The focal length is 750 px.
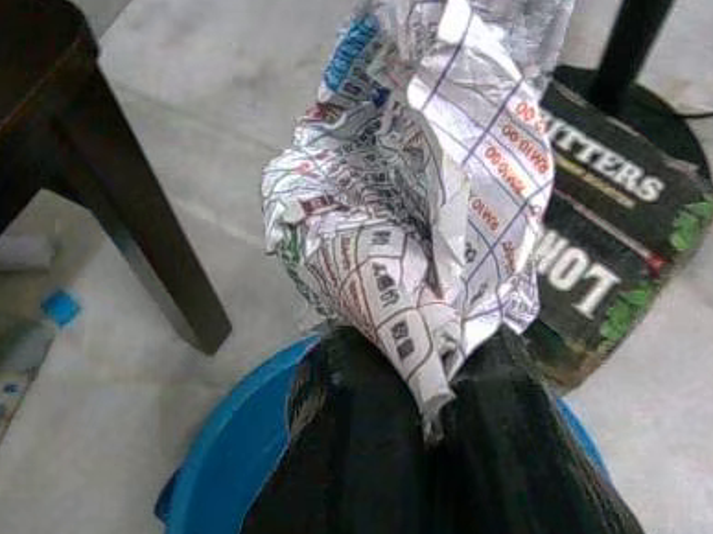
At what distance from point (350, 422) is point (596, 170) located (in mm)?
602

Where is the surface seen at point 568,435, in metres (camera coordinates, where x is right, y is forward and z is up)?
(0.020, 0.068, -0.016)

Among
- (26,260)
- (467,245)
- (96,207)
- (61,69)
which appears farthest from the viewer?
(26,260)

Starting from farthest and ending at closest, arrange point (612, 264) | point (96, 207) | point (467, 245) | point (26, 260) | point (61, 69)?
point (26, 260)
point (612, 264)
point (96, 207)
point (61, 69)
point (467, 245)

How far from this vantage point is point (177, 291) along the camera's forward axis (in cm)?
59.9

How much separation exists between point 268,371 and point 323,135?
37.3cm

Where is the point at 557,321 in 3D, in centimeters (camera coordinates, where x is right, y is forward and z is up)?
(15.9, 58.8, -4.4)

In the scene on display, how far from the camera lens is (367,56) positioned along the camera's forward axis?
10.6cm

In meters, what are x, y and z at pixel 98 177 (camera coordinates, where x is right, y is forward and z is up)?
(-0.150, 0.435, 0.052)

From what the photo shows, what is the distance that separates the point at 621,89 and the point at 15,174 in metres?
0.502

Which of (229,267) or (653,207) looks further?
(229,267)

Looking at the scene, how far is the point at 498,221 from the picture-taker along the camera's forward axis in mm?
86

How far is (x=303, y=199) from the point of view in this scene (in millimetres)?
100

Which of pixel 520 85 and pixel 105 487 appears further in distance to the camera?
pixel 105 487

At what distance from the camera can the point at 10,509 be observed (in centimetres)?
67.1

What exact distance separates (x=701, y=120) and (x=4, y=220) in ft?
2.384

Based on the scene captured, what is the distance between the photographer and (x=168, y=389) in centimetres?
71.3

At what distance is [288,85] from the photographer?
33.39 inches

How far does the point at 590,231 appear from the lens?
608mm

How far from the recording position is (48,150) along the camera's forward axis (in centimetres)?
37.6

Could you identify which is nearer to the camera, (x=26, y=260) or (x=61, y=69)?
(x=61, y=69)

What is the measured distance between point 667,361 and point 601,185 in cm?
21.1
